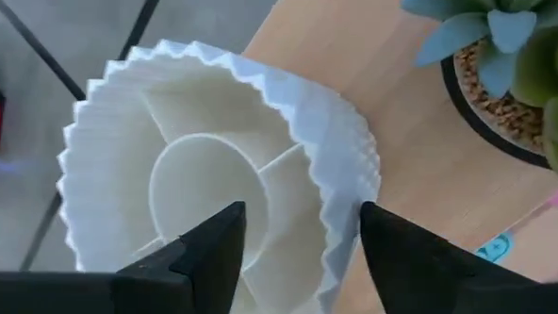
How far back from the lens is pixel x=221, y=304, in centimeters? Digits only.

7.7

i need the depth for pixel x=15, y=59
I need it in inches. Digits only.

64.5

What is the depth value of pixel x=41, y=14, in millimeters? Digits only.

1553

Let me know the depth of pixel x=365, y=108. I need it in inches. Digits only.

8.2

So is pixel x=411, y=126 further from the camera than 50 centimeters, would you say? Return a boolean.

false

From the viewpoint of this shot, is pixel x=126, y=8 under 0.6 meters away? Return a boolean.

false

